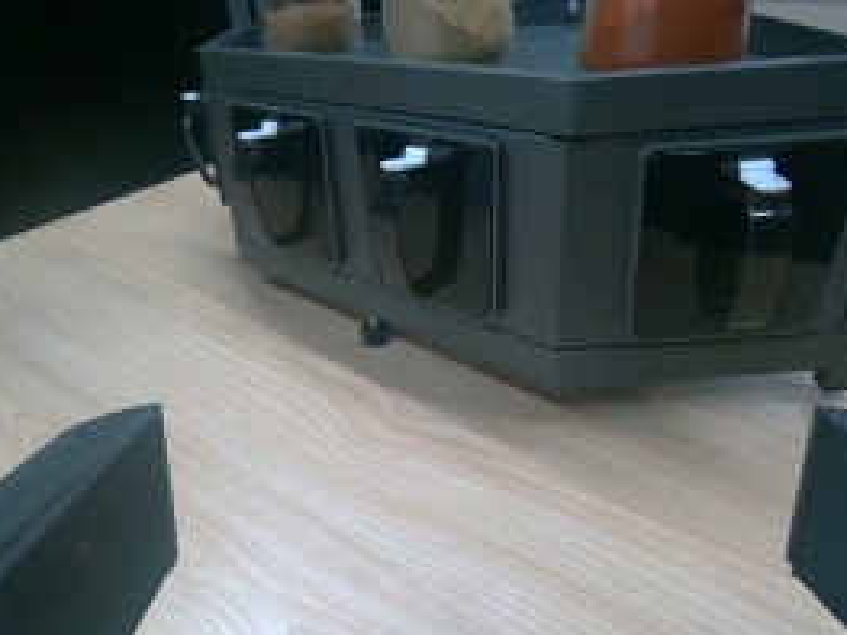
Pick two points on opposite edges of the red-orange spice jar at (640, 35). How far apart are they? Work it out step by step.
True span: about 6.2 cm
Opposite edges: (584, 35), (745, 35)
Span in pixels = 745 - 584 = 161 px
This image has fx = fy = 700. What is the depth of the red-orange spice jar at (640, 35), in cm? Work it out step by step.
Distance from the camera = focal length * true span / span in pixels = 700 * 6.2 / 161 = 27.0 cm
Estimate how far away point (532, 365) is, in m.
0.331
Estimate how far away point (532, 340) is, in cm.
32.3
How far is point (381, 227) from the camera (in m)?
0.321
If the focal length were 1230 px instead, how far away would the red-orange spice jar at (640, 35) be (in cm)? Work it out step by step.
Distance from the camera = focal length * true span / span in pixels = 1230 * 6.2 / 161 = 47.4 cm
